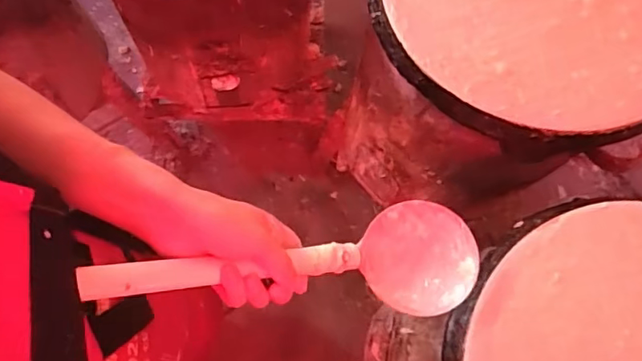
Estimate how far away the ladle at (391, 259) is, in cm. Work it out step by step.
Edges: (76, 269), (474, 287)
Real span ≈ 30.2 cm
Apparent span = sqrt((474 - 76)^2 + (287 - 269)^2) = 398 px
Focal length ≈ 520 px
Distance = focal length * real span / apparent span = 520 * 30.2 / 398 = 39.5 cm
